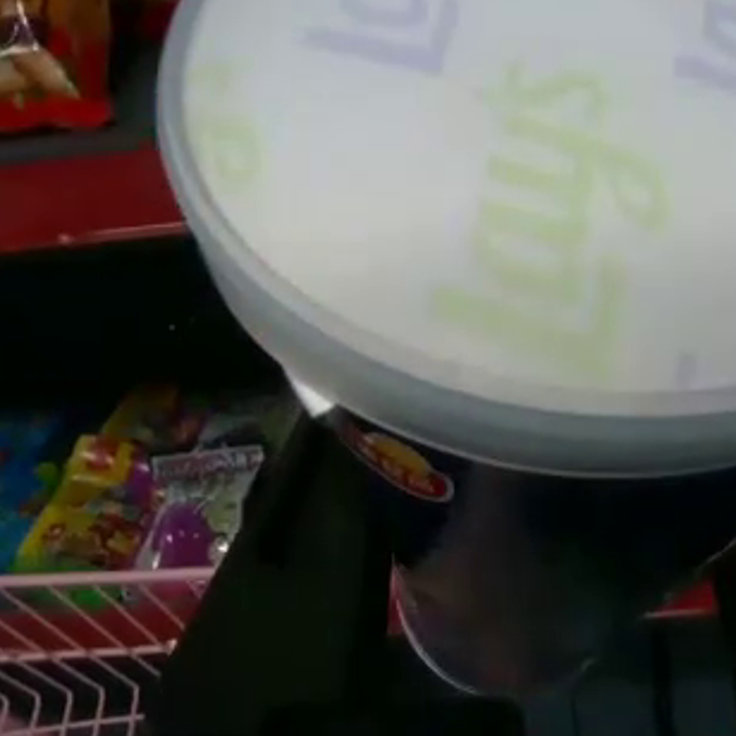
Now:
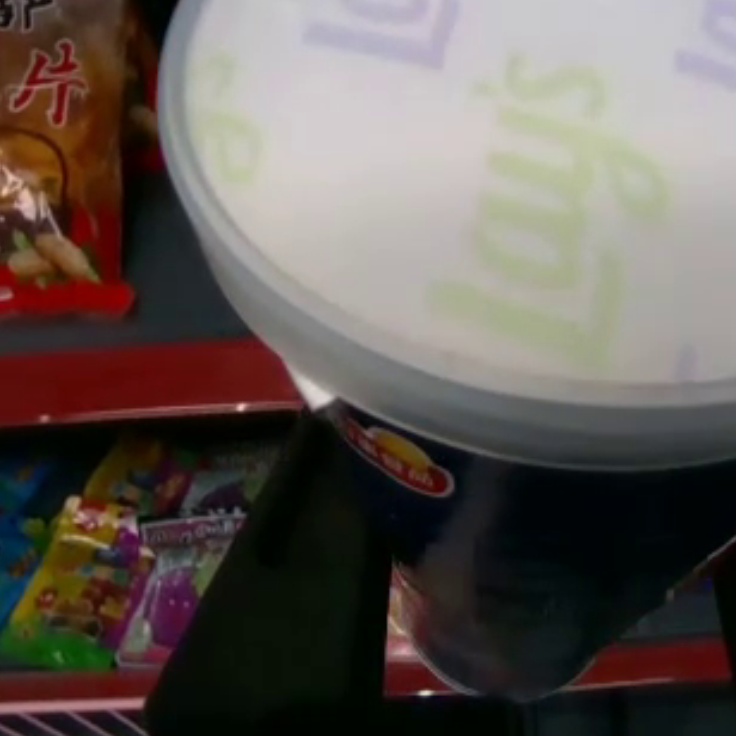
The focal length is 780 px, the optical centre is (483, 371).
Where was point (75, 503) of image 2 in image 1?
[87, 442]
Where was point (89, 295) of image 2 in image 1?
[66, 108]
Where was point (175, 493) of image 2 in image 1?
[188, 434]
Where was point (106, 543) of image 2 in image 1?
[117, 482]
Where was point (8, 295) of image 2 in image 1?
out of view
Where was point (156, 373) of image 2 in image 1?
[133, 181]
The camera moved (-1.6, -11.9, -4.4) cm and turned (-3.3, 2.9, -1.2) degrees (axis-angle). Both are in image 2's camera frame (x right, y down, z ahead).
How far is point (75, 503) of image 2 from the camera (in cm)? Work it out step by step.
Match in image 1: (87, 442)
Lens distortion: small
Without the rotation = (87, 442) rotated by (3.3, -2.9, 1.2) degrees = (36, 389)
Shift in y = 389 − 503 = -114 px
Pixels from centre = 389 − 371 = 18 px
Depth = (focal length × move down − pixels from centre × move ahead) / shift = (780 × (-11.9) − 18 × (-4.4)) / (-114) = (-9282 − (-79.2)) / (-114) = -9202.8 / (-114) = 80.7 cm
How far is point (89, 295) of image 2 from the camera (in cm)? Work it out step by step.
Match in image 1: (66, 108)
Lens distortion: small
Without the rotation = (66, 108) rotated by (3.3, -2.9, 1.2) degrees = (10, 39)
Shift in y = 39 − 295 = -256 px
Pixels from centre = 39 − 371 = -332 px
Depth = (focal length × move down − pixels from centre × move ahead) / shift = (780 × (-11.9) − (-332) × (-4.4)) / (-256) = (-9282 − 1460.8) / (-256) = -10742.8 / (-256) = 42.0 cm
